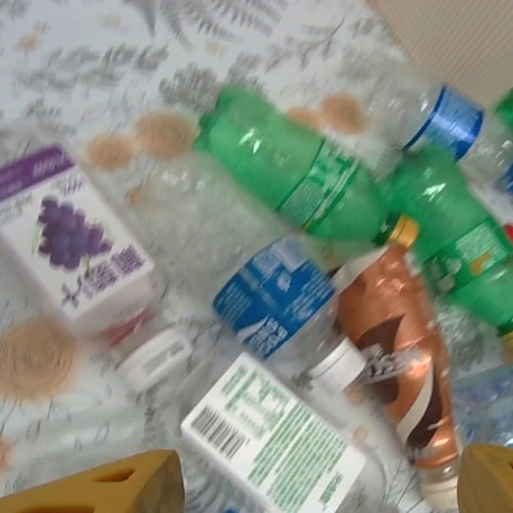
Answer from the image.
To crop the grape-labelled bottle near (70, 236) out of this picture while leaving the white-and-green label near (292, 457) in, which edge, left or right, should the crop come from?
left
A box must be placed so both the white-and-green label near (292, 457) and the grape-labelled bottle near (70, 236) are to its left in the image. Which one should it sit just beside, the white-and-green label near (292, 457) or the grape-labelled bottle near (70, 236)?
the white-and-green label
